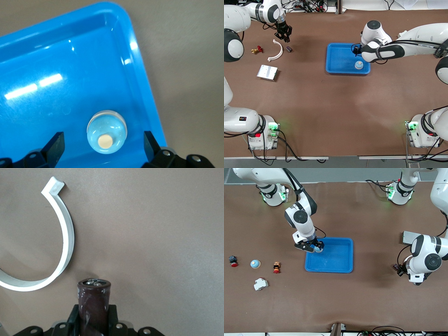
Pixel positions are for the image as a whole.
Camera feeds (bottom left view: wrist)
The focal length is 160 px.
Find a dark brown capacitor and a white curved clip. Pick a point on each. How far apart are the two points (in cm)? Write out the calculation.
Dark brown capacitor: at (94, 296), depth ≈ 13.3 cm
White curved clip: at (68, 241), depth ≈ 20.9 cm
Offset across the image ≈ 6.7 cm
Depth offset = 20.9 - 13.3 = 7.6 cm
Total distance = √(offset across the image² + depth offset²) = √(6.7² + 7.6²) = 10.1 cm
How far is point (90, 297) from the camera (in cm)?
13.3
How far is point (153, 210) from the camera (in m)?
0.21
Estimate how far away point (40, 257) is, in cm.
24.7
